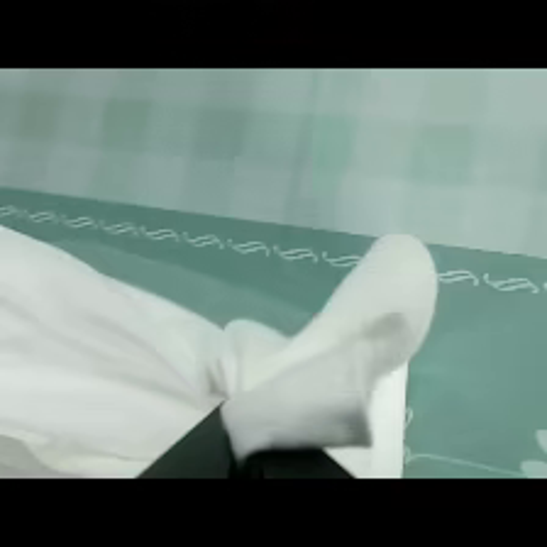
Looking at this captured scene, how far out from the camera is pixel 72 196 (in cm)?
46.9

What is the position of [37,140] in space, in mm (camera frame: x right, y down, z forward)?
(-172, -141, 483)

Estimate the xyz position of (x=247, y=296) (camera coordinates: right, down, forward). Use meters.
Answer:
(0.008, -0.005, 0.417)

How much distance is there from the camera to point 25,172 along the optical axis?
1.586 feet

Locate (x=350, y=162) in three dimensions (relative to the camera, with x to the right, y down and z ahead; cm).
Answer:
(8.2, -10.3, 40.9)

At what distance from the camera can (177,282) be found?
0.435 metres

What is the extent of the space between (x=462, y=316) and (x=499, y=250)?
50 mm

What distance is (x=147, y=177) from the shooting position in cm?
45.2

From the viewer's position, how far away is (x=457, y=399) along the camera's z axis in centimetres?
36.8

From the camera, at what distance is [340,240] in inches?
15.89

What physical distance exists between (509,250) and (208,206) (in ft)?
0.709

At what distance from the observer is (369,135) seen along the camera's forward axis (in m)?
0.406

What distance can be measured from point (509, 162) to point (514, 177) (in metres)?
0.011

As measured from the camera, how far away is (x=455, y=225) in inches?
15.10

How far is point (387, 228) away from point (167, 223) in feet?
0.553

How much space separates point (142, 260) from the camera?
44.6 cm

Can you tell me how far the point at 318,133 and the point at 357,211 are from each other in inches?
2.65

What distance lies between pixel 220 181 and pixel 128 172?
8.1 centimetres
